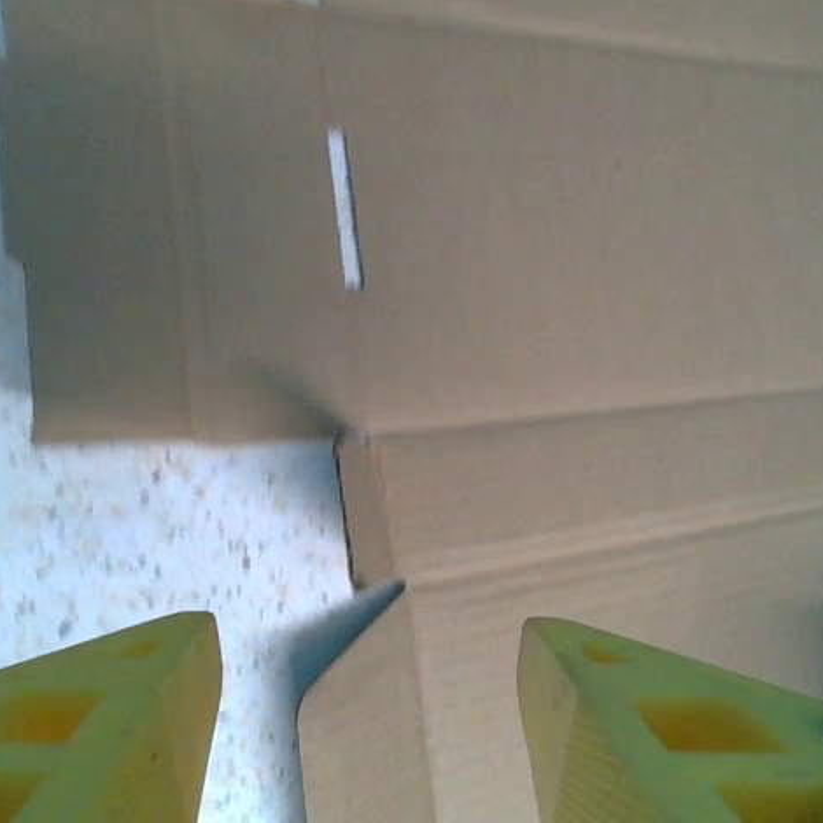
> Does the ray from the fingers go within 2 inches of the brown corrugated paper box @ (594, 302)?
No
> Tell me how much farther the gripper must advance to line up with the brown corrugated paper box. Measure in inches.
Approx. 7.6 inches
